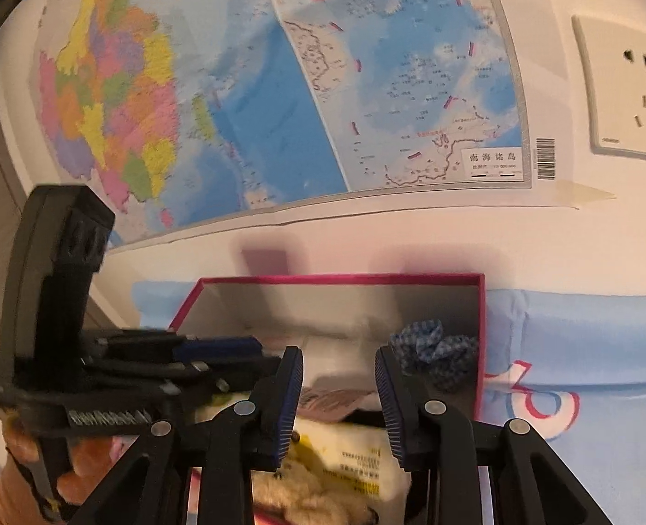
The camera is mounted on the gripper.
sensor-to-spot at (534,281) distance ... 17.9 cm.
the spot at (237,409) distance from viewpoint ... 7.3 cm.
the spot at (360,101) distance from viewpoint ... 15.9 cm.
